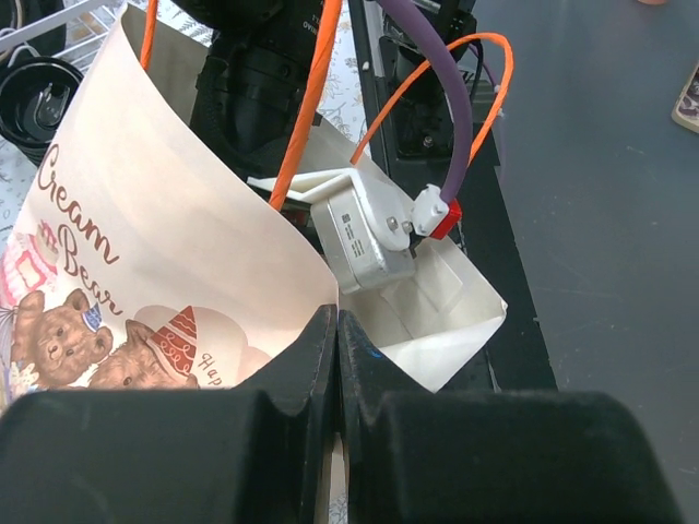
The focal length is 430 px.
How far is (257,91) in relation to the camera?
19.9 centimetres

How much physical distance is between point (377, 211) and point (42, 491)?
5.93 inches

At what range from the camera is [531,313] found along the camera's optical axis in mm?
403

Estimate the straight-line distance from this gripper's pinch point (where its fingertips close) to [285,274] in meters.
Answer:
0.025

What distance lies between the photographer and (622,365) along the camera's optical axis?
38.5cm

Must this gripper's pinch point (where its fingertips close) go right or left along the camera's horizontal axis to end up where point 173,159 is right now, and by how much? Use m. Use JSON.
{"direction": "left", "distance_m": 0.064}

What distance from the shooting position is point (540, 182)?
47.2 cm

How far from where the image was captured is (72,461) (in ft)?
0.099

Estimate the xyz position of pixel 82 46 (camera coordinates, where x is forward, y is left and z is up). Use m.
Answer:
(0.530, 0.324, 0.275)

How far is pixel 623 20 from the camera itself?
60.7 centimetres

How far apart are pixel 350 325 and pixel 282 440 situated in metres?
0.080

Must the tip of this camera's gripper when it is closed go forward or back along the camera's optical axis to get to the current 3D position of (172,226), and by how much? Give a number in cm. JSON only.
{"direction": "forward", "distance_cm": 2.5}

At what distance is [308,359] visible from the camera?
0.313 ft

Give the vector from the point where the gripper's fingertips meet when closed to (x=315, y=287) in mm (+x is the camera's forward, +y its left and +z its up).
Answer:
(3, 8, 10)

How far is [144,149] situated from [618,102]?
1.915ft

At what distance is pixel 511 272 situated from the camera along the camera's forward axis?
42.2 cm

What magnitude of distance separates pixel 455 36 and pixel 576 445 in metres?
0.445

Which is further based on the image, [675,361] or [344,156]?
[675,361]

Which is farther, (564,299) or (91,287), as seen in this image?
(564,299)

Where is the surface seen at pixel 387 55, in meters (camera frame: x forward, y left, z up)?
(0.543, -0.059, 0.269)

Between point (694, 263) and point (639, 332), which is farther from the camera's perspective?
point (694, 263)

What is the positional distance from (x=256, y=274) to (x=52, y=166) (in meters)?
0.123

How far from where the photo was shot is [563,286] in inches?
16.46

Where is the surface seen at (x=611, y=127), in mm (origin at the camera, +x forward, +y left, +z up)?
(514, -328, 169)

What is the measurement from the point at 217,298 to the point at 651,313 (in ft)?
1.382

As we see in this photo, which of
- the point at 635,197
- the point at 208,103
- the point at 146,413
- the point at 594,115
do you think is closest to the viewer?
the point at 146,413

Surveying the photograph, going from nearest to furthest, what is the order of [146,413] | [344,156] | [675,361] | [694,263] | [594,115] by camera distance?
[146,413], [344,156], [675,361], [694,263], [594,115]
